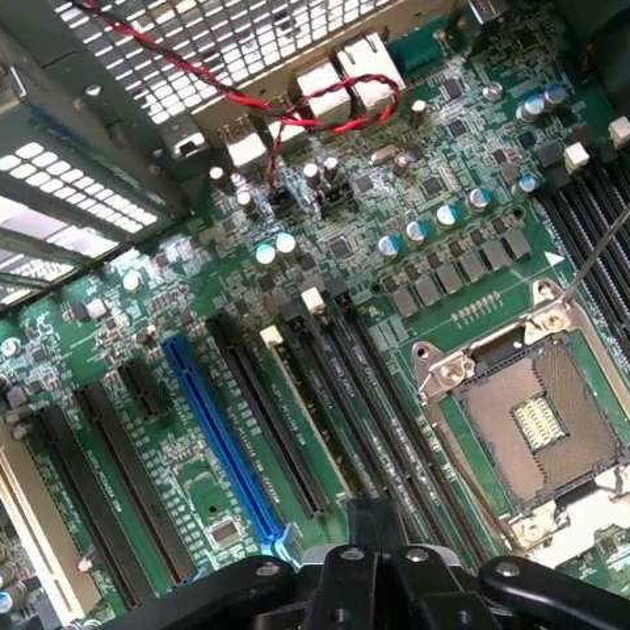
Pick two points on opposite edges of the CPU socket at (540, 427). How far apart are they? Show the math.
True size ≈ 7.8 cm
Endpoints: (457, 472), (625, 383)
Apparent size = √((625 − 457)² + (472 − 383)²) = 190 px
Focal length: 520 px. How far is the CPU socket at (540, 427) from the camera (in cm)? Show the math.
Depth = focal length × true size ÷ apparent size = 520 × 7.8 ÷ 190 = 21.3 cm
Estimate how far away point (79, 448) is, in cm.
21.3
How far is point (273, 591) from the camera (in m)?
0.094
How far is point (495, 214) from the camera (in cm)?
21.4
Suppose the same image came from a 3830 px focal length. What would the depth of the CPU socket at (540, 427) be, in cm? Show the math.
Depth = focal length × true size ÷ apparent size = 3830 × 7.8 ÷ 190 = 157.2 cm
